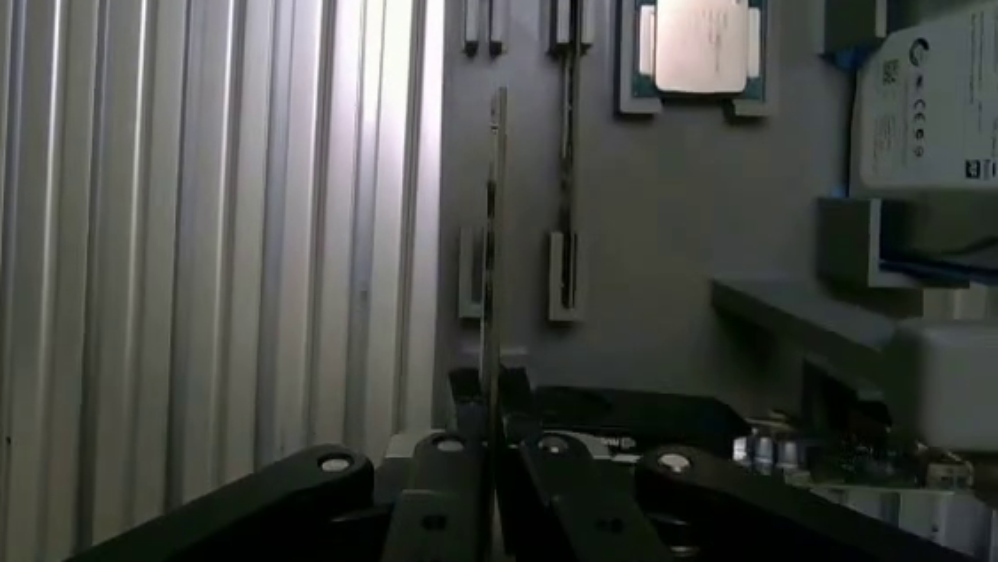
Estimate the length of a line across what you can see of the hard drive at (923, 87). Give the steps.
Actual size ≈ 6.0 cm
Endpoints: (923, 22), (923, 190)
Size in the image = 190 - 22 = 168 px
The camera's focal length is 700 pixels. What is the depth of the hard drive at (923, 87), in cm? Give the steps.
Depth = focal length * actual size / size in the image = 700 * 6.0 / 168 = 25.0 cm
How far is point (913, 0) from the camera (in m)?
0.255
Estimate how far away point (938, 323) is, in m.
0.166
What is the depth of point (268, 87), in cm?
31.0
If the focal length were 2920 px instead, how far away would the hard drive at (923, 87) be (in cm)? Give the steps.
Depth = focal length * actual size / size in the image = 2920 * 6.0 / 168 = 104.3 cm
